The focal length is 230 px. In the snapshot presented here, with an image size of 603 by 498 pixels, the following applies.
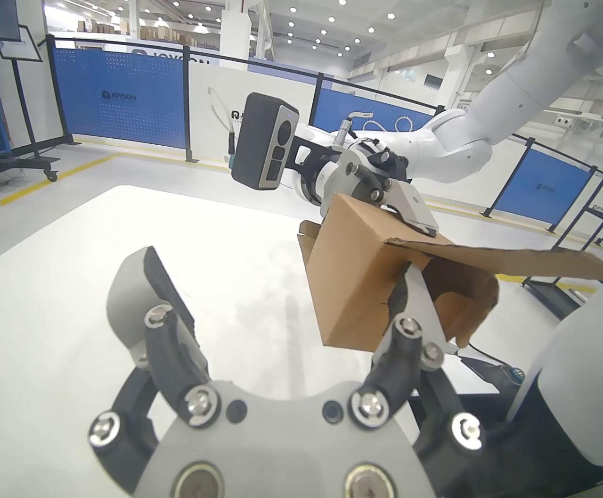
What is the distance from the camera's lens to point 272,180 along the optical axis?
0.191 metres

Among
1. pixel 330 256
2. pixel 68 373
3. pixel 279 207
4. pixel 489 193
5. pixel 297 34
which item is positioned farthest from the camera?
pixel 297 34

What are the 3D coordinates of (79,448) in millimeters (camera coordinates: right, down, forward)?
(-175, 163, 167)

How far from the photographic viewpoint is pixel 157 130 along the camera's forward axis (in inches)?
103.84

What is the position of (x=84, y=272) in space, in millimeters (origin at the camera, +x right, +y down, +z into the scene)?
(-302, 28, 320)

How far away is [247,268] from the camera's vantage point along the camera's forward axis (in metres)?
0.410

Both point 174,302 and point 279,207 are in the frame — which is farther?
point 279,207

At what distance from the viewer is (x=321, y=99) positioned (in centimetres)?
247.5

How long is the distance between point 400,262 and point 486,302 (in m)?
0.055

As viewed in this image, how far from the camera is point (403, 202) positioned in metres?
0.157

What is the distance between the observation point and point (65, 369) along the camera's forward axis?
0.213 metres

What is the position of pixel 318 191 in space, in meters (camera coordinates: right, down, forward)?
(0.033, -0.068, 0.246)

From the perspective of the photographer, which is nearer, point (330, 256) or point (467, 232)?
point (330, 256)

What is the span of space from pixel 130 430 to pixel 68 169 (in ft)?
9.779

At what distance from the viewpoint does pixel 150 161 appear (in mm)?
2601

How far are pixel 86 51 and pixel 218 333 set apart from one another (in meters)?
3.573

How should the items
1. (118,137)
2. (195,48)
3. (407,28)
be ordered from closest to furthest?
(195,48) → (118,137) → (407,28)

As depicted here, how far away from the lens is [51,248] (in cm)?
34.0

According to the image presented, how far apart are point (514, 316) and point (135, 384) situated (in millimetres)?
2144

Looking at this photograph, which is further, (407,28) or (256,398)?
(407,28)

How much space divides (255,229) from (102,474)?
44.3cm

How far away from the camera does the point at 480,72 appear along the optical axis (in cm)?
402.9

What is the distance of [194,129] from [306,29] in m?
4.459
